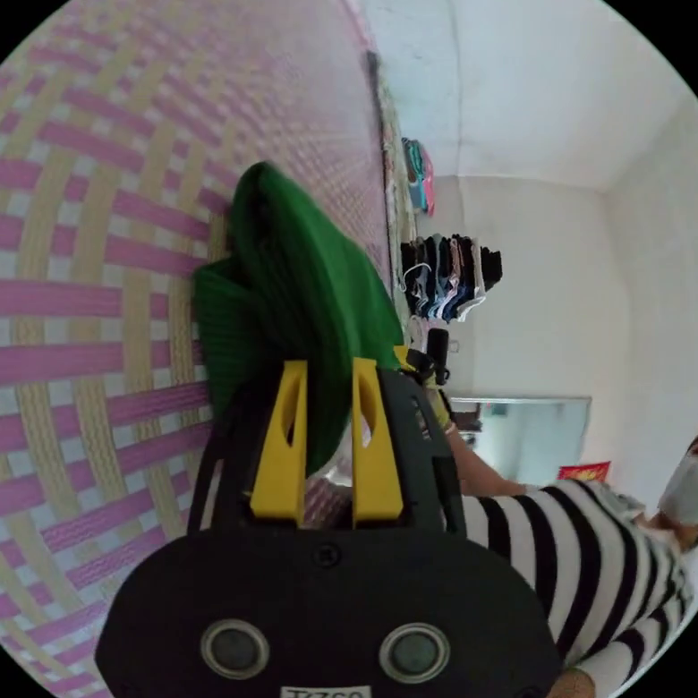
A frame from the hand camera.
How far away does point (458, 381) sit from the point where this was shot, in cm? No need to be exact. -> ~190 cm
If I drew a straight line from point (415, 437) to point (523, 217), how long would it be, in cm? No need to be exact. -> ~234 cm
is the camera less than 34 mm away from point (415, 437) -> no
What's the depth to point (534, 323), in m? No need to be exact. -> ~1.67 m
